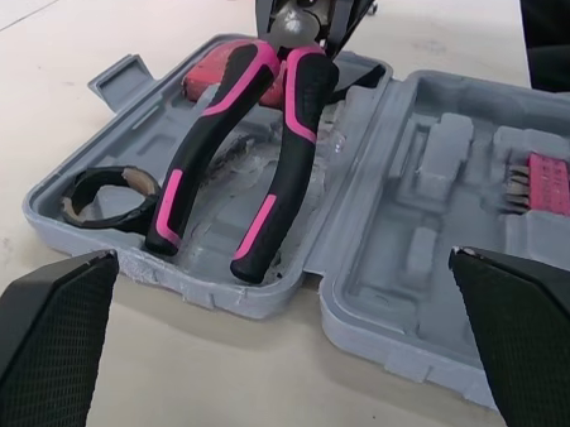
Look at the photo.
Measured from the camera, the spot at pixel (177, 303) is 19.2 cm away.
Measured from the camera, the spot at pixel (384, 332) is 15.7 cm away.
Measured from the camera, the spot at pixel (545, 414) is 7.5 cm away.
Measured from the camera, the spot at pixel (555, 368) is 7.3 cm away.
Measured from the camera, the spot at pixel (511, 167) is 24.2 cm away.
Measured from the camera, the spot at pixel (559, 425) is 7.2 cm away.
